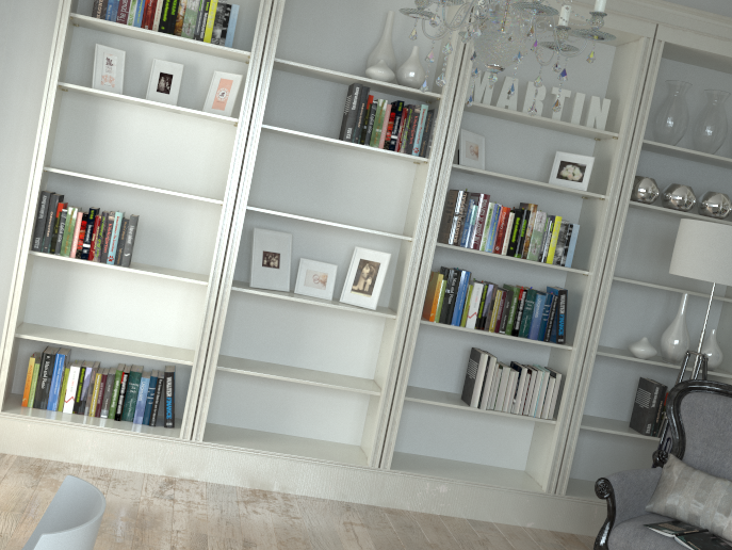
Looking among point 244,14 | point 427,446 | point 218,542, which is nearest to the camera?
point 218,542

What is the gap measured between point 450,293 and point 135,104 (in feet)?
6.19

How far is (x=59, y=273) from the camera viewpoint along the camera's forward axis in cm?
485

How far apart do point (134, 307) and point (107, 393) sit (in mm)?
479

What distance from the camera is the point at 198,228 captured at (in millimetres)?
4947

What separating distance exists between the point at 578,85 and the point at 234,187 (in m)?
2.01

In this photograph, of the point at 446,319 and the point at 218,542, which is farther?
the point at 446,319

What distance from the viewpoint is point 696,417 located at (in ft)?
14.3

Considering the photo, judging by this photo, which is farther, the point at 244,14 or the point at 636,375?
the point at 636,375

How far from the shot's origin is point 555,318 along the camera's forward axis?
506 centimetres

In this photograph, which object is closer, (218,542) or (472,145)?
(218,542)

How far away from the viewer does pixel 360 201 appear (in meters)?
5.09

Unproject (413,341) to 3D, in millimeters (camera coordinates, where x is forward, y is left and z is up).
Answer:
(4826, -244, -339)

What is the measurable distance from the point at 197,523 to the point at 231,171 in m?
1.66

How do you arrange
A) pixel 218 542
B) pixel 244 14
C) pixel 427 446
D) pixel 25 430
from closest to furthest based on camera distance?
pixel 218 542
pixel 25 430
pixel 244 14
pixel 427 446

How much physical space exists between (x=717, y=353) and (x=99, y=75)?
355 cm

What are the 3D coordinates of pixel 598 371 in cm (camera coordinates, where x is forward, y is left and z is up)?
(543, -133, -55)

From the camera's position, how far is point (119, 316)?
4.92 meters

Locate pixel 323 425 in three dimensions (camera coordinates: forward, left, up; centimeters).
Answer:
(518, 23, -83)

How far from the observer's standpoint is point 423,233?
4.77 m

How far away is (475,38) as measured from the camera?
2.75m

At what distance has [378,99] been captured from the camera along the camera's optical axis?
4.71m

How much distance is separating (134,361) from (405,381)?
1430 millimetres
